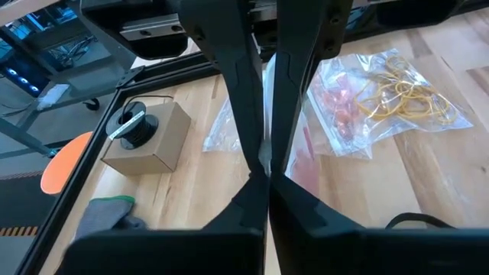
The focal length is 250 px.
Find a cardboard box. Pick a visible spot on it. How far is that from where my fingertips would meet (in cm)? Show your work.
Where the fingertips would meet: pixel (269, 182), depth ≈ 11.0 cm
Cardboard box: pixel (153, 157), depth ≈ 35.3 cm
Ahead = object depth − fingertip depth = 35.3 − 11.0 = 24.3 cm
Right of the fingertips ≈ -14.2 cm
Down from the fingertips ≈ 0.7 cm
Distance = √(ahead² + right² + down²) = √(24.3² + (-14.2)² + 0.7²) = 28.2 cm
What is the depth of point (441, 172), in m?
0.254
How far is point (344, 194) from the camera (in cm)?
27.5
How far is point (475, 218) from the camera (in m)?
0.222
